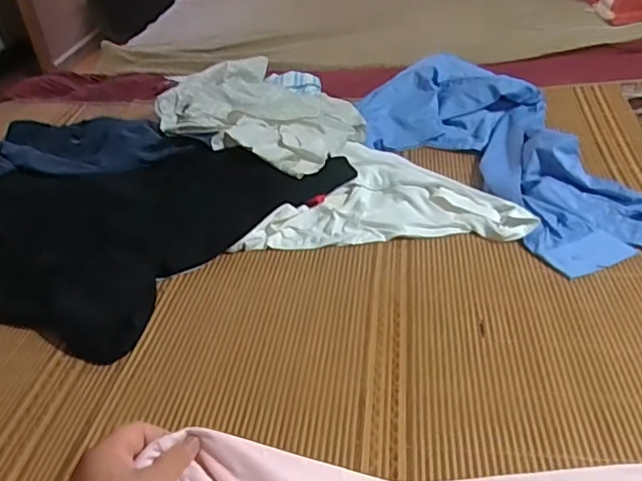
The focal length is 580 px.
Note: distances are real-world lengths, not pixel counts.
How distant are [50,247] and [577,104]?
0.95 metres

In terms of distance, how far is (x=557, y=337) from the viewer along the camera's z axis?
2.137 ft

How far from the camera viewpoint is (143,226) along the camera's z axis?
78.2 cm

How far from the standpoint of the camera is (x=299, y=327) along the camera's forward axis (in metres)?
0.68

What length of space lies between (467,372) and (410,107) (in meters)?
0.62

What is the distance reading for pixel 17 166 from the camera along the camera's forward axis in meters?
0.88

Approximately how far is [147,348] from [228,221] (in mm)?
248

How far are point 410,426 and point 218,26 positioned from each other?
1817mm

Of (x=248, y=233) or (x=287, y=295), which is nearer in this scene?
(x=287, y=295)

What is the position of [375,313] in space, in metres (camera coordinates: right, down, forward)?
(0.064, 0.086, 0.689)

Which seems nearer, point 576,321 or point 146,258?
point 576,321

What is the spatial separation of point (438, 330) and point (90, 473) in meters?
0.40

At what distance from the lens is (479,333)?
65.8cm

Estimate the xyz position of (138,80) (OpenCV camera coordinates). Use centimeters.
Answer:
(-42.1, -37.0, 131.9)

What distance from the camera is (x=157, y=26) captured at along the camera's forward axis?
79.62 inches

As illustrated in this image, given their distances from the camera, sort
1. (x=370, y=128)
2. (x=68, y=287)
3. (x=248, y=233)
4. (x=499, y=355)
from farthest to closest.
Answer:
(x=370, y=128)
(x=248, y=233)
(x=68, y=287)
(x=499, y=355)

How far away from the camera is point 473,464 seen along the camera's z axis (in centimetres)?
51.8

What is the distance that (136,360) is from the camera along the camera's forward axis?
63.0cm

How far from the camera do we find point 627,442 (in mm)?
544

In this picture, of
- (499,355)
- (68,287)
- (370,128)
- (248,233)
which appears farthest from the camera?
(370,128)

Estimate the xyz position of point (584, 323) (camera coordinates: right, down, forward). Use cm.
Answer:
(29.5, 9.3, 66.5)

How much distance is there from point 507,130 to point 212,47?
0.98 metres

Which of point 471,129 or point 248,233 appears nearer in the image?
point 248,233
